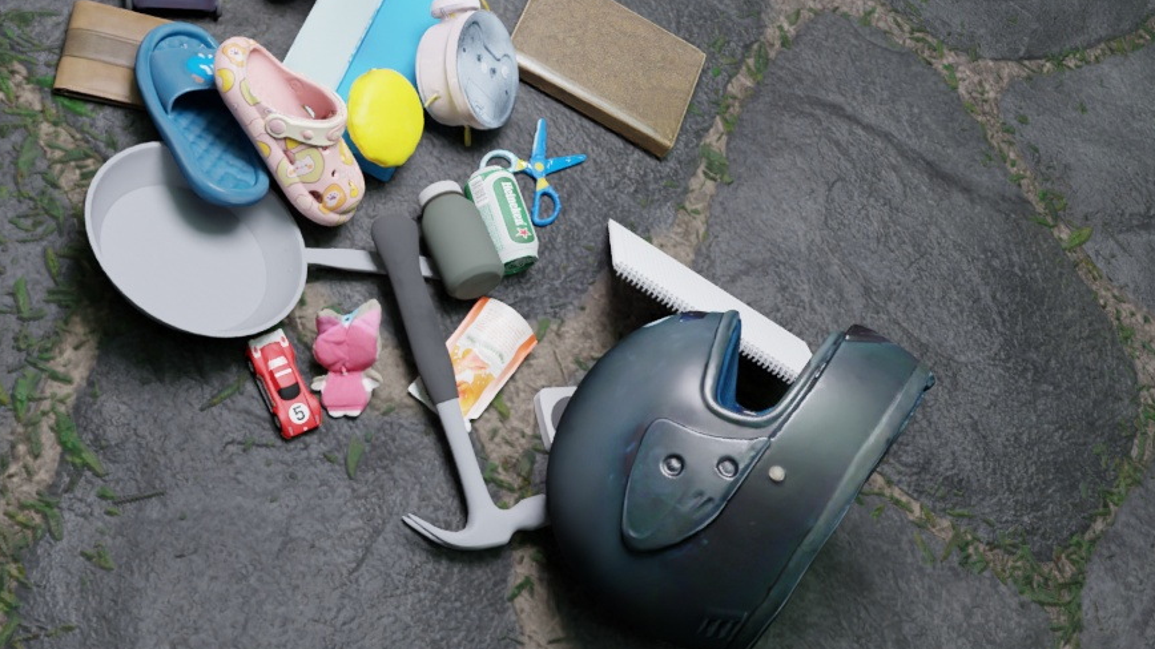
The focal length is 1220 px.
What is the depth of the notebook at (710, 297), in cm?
118.7
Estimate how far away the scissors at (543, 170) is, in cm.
126.0
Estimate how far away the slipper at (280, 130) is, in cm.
108.8
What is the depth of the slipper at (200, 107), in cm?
109.8
